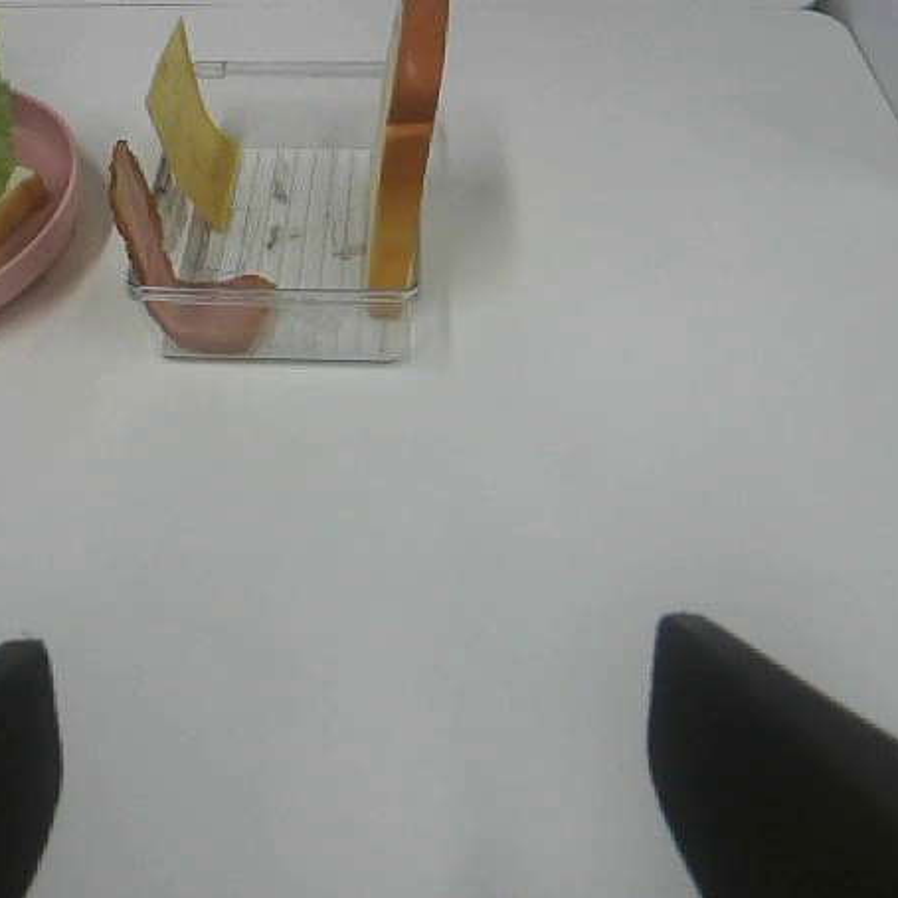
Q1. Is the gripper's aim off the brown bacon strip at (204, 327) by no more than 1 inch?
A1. no

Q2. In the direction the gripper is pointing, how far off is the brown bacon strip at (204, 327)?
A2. 13.7 inches

